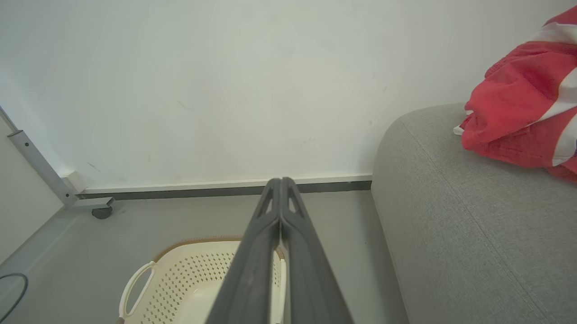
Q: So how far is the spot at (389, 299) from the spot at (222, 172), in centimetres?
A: Just about 61.1 cm.
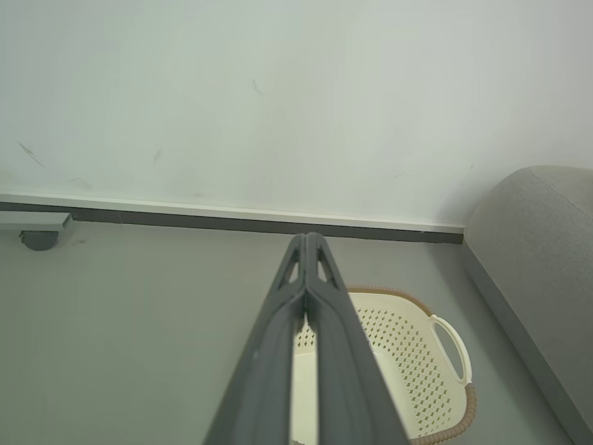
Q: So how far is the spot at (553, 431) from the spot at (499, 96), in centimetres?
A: Just about 66.6 cm.
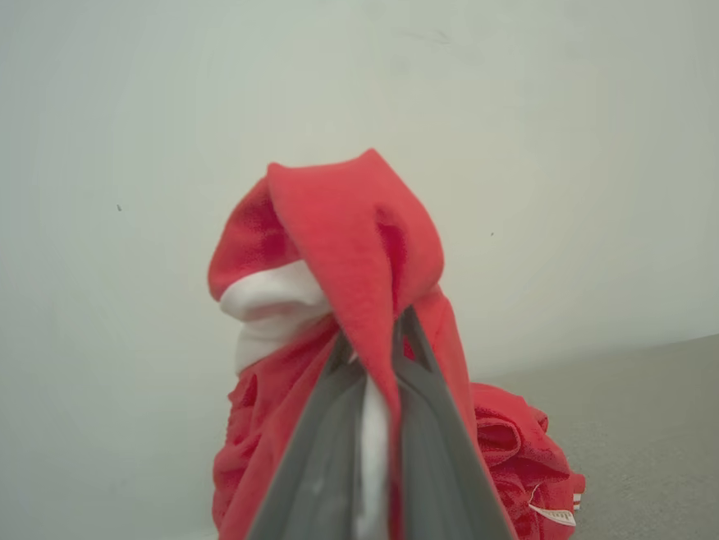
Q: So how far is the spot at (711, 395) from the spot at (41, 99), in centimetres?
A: Just about 83.8 cm.
